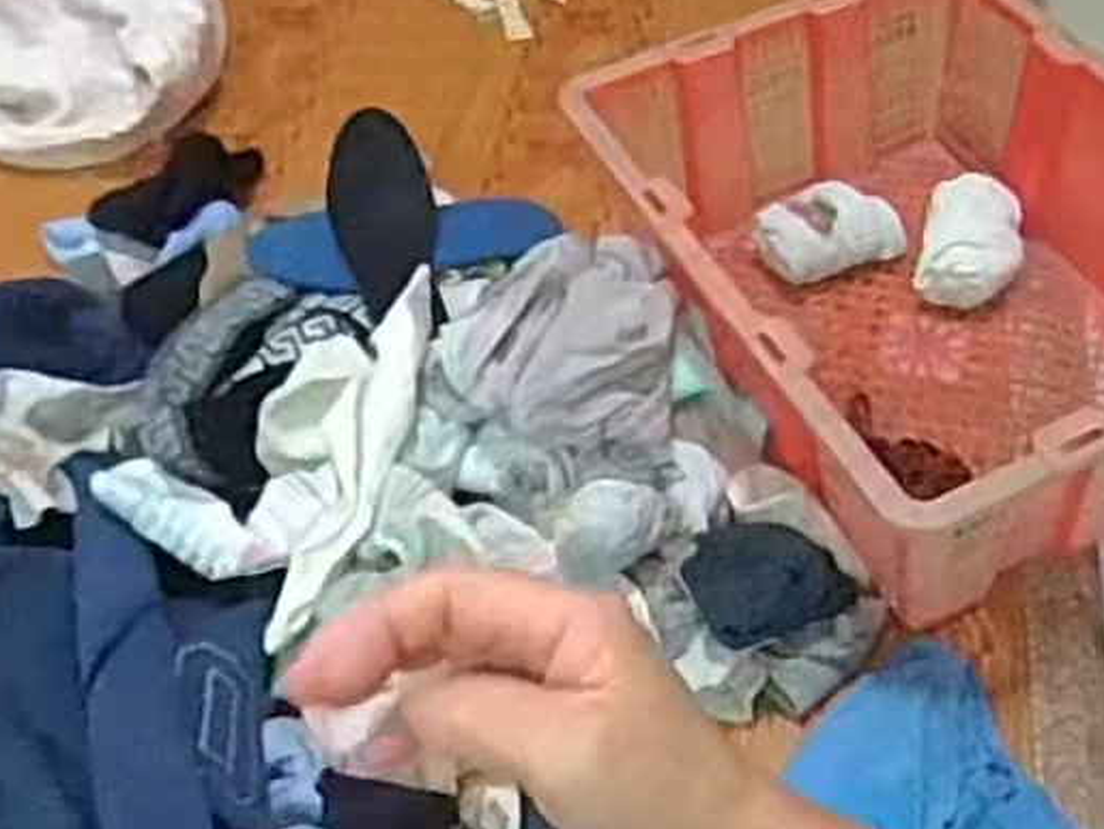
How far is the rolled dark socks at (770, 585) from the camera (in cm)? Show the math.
Opposite edges: (685, 585), (860, 585)
Physical span ≈ 10.3 cm
Span in the image = 860 − 685 = 175 px
Focal length ≈ 1330 px
Depth = focal length × physical span ÷ span in the image = 1330 × 10.3 ÷ 175 = 78.3 cm
